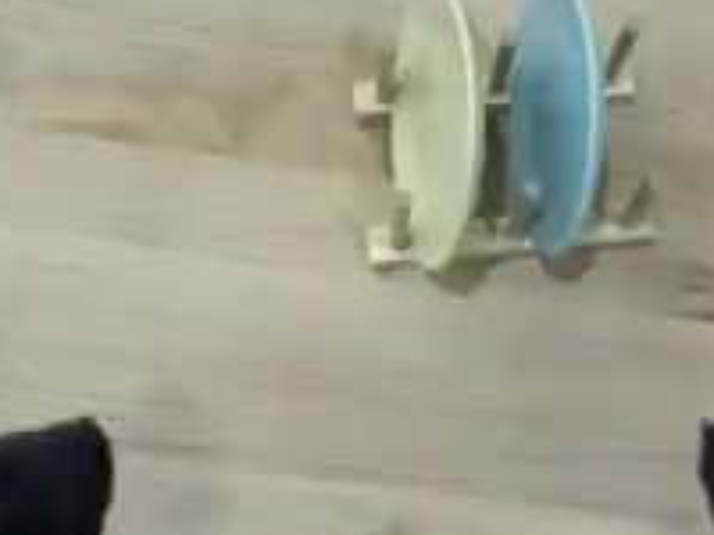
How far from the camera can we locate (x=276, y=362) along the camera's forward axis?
56.8cm

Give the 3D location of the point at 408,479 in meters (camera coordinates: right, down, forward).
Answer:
(0.022, 0.092, 0.556)

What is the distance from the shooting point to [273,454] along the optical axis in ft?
1.831

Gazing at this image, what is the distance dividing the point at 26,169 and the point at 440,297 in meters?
0.192

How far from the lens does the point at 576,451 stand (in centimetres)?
56.1

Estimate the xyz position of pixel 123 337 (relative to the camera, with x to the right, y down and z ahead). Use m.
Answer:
(-0.101, 0.031, 0.570)

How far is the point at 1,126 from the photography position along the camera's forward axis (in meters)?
0.593

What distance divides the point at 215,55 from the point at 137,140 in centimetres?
5.4

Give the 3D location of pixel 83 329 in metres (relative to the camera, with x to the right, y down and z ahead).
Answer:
(-0.118, 0.028, 0.570)

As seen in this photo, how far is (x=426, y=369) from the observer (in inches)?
22.39

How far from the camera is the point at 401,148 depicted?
573 mm

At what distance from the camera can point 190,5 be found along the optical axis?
2.000 ft

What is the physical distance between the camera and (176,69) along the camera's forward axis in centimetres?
60.2

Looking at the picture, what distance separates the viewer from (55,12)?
60.8cm

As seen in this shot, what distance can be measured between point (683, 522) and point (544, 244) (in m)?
0.138

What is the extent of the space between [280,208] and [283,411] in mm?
92

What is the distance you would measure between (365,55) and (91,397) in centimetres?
19.8
